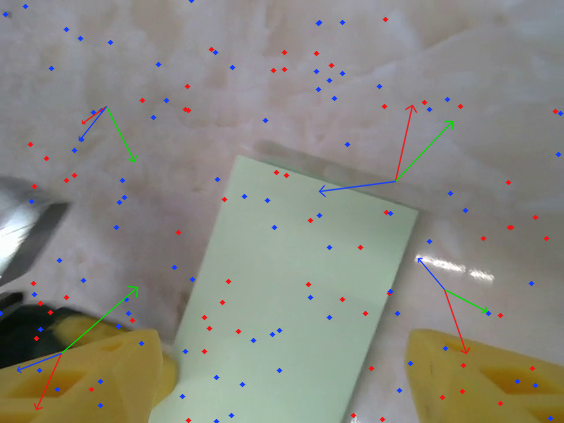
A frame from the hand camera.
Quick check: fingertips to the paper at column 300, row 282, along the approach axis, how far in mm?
The paper at column 300, row 282: 76 mm.
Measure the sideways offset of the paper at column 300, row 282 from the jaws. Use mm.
9 mm right, approximately.
